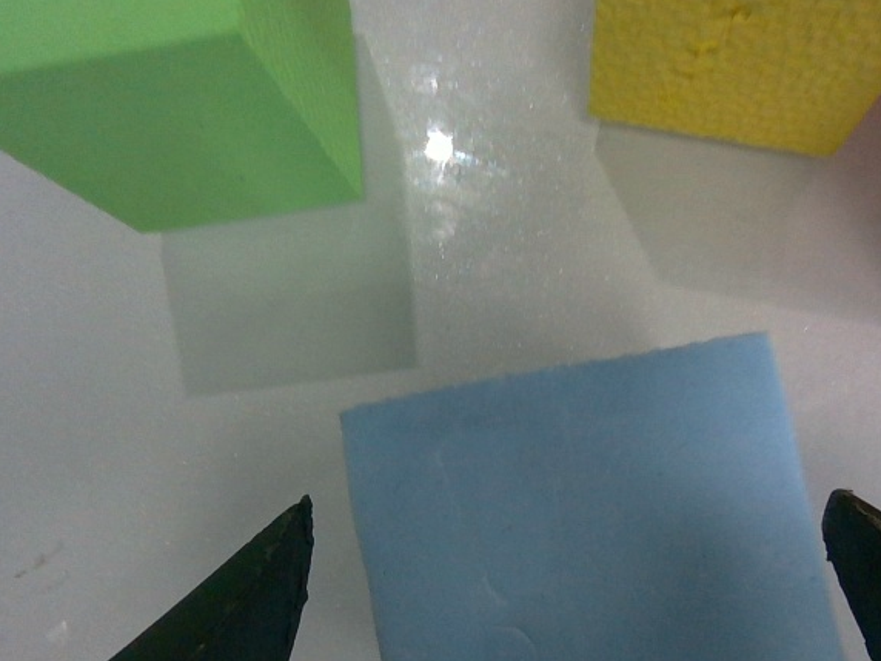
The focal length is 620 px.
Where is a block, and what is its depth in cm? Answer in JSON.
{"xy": [589, 535], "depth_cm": 8.6}
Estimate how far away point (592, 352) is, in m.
0.158
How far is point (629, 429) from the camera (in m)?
0.088
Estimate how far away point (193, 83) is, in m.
0.112
